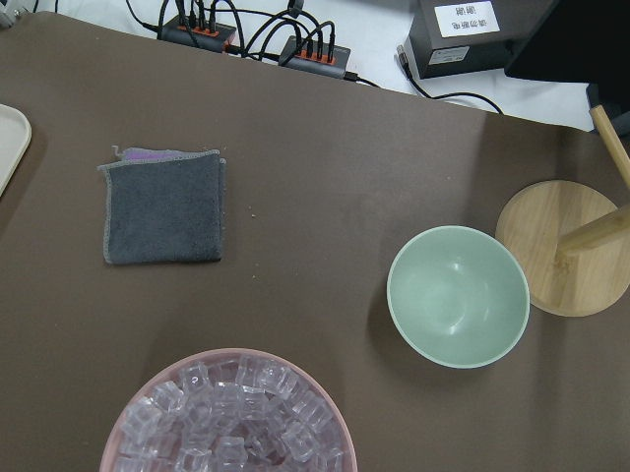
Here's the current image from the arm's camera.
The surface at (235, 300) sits 48.0 cm from the camera.
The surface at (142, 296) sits 47.9 cm from the camera.
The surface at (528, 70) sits 50.9 cm from the camera.
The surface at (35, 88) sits 53.9 cm from the camera.
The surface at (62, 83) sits 54.1 cm from the camera.
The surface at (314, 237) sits 49.8 cm from the camera.
